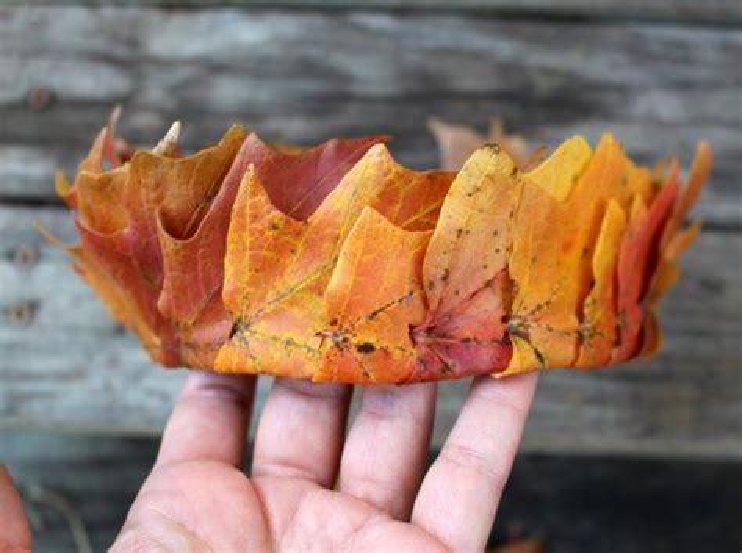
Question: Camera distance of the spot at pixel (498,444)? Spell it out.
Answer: thirty-six centimetres

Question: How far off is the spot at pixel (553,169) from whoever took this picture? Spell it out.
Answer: thirty-two centimetres

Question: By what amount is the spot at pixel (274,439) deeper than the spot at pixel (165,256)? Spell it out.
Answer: six centimetres

